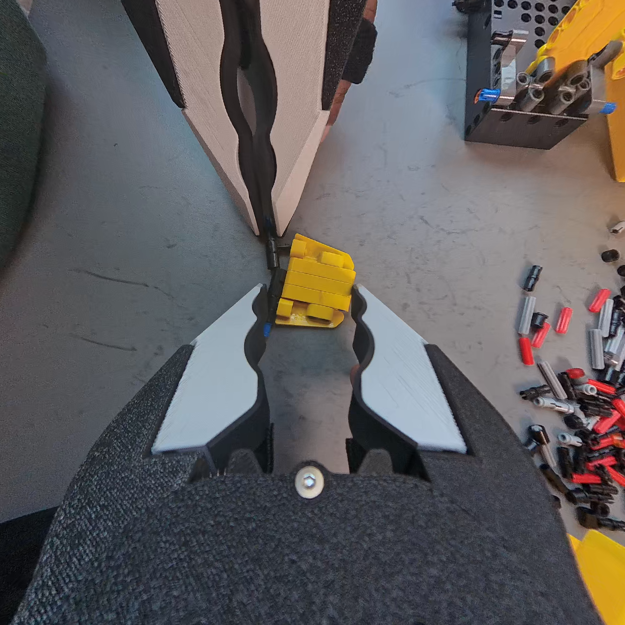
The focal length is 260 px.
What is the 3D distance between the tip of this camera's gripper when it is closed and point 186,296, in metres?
0.074

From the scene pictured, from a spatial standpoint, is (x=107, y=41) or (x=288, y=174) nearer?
(x=288, y=174)

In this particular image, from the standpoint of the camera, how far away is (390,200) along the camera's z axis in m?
0.164

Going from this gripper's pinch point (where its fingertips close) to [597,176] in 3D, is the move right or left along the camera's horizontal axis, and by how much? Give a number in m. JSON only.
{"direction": "right", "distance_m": 0.185}

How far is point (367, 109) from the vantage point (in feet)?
0.555

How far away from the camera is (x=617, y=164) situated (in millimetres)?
167

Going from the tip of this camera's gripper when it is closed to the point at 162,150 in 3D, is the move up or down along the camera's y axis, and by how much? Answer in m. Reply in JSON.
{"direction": "up", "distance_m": 0.085}

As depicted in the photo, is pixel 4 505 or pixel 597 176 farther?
pixel 597 176

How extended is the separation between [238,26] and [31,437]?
0.727 feet

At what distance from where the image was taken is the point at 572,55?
5.13 inches

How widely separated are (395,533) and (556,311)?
7.19 inches

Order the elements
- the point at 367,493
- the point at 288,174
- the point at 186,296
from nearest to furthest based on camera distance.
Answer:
the point at 367,493 < the point at 288,174 < the point at 186,296

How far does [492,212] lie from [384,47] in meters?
0.131

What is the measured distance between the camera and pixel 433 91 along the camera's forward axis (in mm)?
172

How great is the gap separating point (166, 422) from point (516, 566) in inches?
2.94

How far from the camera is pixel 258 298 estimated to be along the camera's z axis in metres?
0.122

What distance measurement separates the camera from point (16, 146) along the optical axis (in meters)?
0.145

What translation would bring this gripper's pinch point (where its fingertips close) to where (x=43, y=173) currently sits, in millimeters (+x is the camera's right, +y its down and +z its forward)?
(-160, -68, 4)

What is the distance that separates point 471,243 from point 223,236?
153 mm

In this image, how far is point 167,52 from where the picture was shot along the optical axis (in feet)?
0.331

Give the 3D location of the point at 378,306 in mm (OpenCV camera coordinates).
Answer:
(29, -3, 114)

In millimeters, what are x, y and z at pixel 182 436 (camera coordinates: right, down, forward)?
(-32, 30, 64)

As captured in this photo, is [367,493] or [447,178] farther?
[447,178]

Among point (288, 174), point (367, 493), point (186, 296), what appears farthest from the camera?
point (186, 296)

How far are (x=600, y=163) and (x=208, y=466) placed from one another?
0.274 m

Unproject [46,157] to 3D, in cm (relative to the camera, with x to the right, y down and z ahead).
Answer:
(-16.0, -9.3, 15.7)

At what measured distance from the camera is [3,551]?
0.123 m
